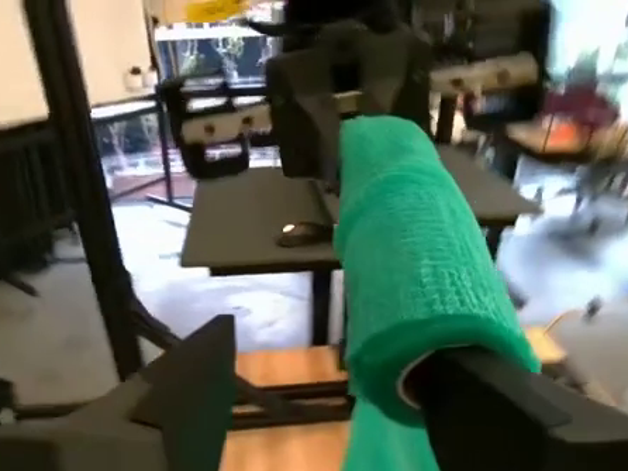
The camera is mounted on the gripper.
Is the green roll at [430, 303] to your left, gripper-wise? no
Up or down, and how much, to bring the fingers in line with the green roll at [430, 303] in the wrist camera picture, in inches? Just the number. Count down as positive. -0.7
